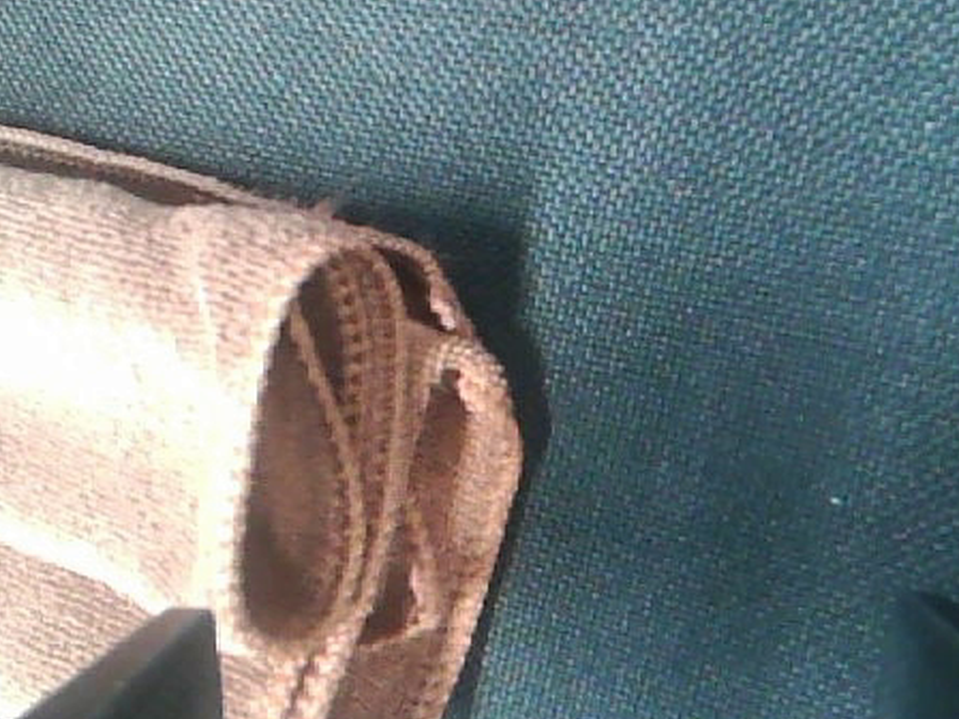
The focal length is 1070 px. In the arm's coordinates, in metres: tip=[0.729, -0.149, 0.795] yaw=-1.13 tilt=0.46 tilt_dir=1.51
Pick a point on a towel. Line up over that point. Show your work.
Towel: pixel (153, 386)
Spot straight below the gripper: (646, 576)
Gap right in the image ≈ -0.051 m
Gap up in the image ≈ 0.030 m
Image right, in the arm's axes = (cos(yaw), sin(yaw)) = (cos(-1.13), sin(-1.13)) = (0.427, -0.904)
Image up, in the arm's axes = (-sin(yaw), cos(yaw)) = (0.904, 0.427)
Move = gap right * image right + gap up * image up = -0.051 * (0.427, -0.904) + 0.030 * (0.904, 0.427) = (0.005, 0.059) m
Goal = tip + move = (0.729, -0.149) + (0.005, 0.059) = (0.734, -0.090) m
Length of the move = sqrt(0.005^2 + 0.059^2) = 0.059 m
Already lined up (within 0.02 m)? 0.059 >= 0.02, so no
